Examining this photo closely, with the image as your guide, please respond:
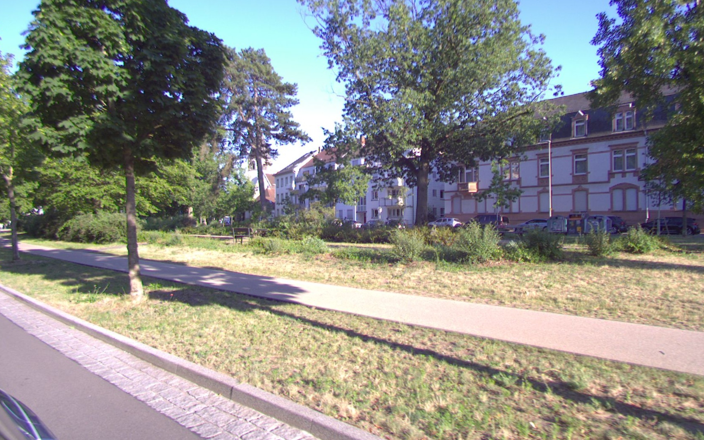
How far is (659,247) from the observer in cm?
1185

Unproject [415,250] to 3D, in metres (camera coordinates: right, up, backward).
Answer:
(1.71, -0.79, -11.24)

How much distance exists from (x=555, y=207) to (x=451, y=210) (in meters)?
13.2

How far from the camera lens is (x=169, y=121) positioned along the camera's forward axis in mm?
7426

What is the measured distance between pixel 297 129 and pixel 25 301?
44097 mm

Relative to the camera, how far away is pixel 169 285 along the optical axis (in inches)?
403

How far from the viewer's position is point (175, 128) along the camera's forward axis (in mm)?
7283

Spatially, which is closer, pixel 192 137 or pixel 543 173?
pixel 192 137

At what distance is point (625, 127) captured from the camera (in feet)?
131

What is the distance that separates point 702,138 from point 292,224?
100.0 ft

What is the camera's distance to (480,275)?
9.68m

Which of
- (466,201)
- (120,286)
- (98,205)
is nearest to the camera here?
(120,286)

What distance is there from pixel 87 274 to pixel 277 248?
5666 mm

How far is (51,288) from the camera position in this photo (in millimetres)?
10530

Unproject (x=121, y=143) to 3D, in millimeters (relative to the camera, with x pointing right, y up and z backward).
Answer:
(-3650, 1175, -6758)

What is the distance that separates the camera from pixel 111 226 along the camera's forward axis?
25745mm

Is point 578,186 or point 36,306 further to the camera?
point 578,186

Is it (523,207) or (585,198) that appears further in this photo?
(523,207)

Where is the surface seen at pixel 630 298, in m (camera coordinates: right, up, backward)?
(4.59, -1.25, -6.85)

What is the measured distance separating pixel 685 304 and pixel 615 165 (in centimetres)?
4120

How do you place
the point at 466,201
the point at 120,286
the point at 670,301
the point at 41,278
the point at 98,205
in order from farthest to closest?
the point at 466,201, the point at 98,205, the point at 41,278, the point at 120,286, the point at 670,301

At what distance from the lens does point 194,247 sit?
67.4 feet

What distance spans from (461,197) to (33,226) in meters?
45.3
